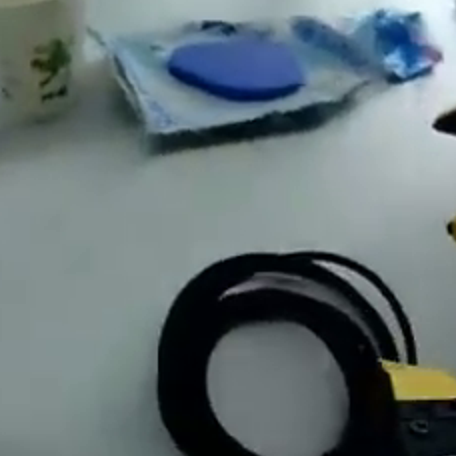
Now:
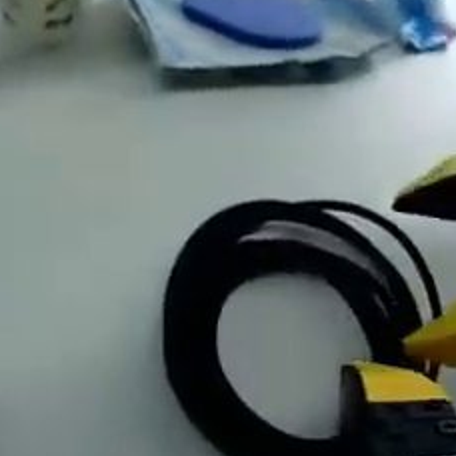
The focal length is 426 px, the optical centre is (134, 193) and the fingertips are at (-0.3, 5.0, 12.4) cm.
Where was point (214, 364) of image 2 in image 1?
[205, 407]
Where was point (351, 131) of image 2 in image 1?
[334, 175]
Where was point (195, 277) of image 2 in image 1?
[187, 326]
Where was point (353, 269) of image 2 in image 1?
[336, 314]
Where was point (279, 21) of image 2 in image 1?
[261, 71]
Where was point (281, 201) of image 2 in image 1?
[269, 253]
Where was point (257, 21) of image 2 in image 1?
[239, 74]
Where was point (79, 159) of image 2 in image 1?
[77, 228]
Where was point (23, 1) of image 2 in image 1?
[18, 79]
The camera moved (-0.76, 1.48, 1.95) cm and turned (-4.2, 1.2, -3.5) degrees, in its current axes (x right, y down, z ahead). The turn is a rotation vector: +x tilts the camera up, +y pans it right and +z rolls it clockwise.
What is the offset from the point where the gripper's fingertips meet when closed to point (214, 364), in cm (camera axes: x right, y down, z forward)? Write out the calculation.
Match in image 1: (205, 407)
Lens distortion: large, but it mostly cancels out here
Corrected for the turn = (205, 407) rotated by (4.2, -1.2, 3.5) degrees = (182, 372)
Shift in x = 182 − 214 = -32 px
Pixels from centre = 182 − 134 = 48 px
Depth = (focal length × move right − pixels from centre × move ahead) ÷ shift = (426 × (-0.76) − 48 × 1.95) ÷ (-32) = (-323.76 − 93.6) ÷ (-32) = -417.36 ÷ (-32) = 13.0 cm
Right of the camera ≈ 2.6 cm
Down from the camera ≈ 5.6 cm
From the fingertips = (right, down, depth) − fingertips = (2.6, 5.6, 13.0) − (-0.3, 5.0, 12.4) = (2.9, 0.6, 0.6) cm
Between the fingers? maybe
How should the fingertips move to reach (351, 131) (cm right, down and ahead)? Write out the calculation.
Match in image 1: (334, 175)
Lens distortion: too large to triangulate
Depth by eye ≈ 21.7 cm
Right of the camera ≈ 12.2 cm
Down from the camera ≈ -3.6 cm
From the fingertips = (right, down, depth) − fingertips = (12.2, -3.6, 21.7) − (-0.3, 5.0, 12.4) = (12.5, -8.6, 9.3) cm
Between the fingers? no
